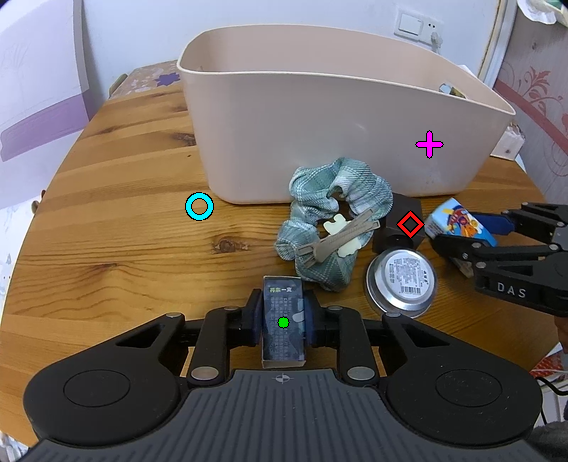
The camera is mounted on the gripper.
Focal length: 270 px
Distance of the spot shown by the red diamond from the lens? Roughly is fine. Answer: 18 cm
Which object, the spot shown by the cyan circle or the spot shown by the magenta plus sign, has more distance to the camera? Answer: The spot shown by the cyan circle
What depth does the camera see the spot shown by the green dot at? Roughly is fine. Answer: 12 cm
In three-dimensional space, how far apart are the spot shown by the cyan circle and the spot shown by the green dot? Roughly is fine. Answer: 14 cm
